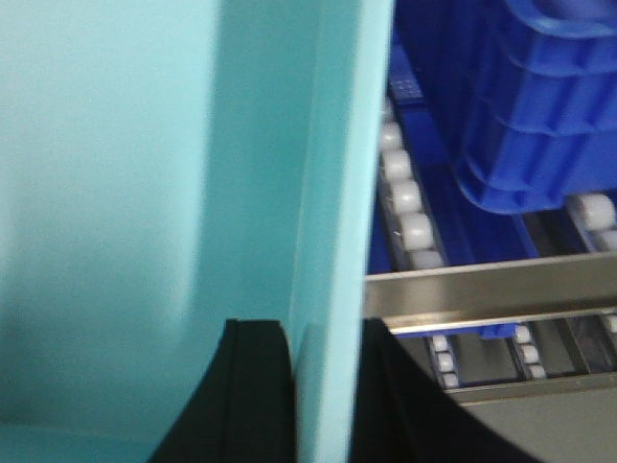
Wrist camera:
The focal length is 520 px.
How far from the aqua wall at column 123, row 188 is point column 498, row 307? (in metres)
0.326 m
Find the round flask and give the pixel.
Round flask not visible
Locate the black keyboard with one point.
Not in the image
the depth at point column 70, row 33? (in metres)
0.184 m
